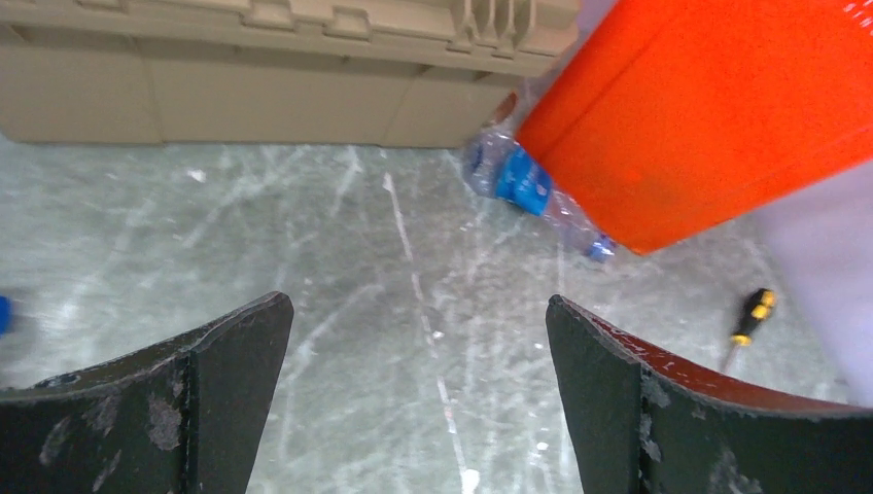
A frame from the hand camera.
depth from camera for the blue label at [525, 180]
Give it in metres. About 0.475 metres
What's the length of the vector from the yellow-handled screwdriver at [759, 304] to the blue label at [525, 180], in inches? About 14.9 inches
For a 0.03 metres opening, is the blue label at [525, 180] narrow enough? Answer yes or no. No
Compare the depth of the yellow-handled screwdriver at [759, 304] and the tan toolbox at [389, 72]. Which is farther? The yellow-handled screwdriver
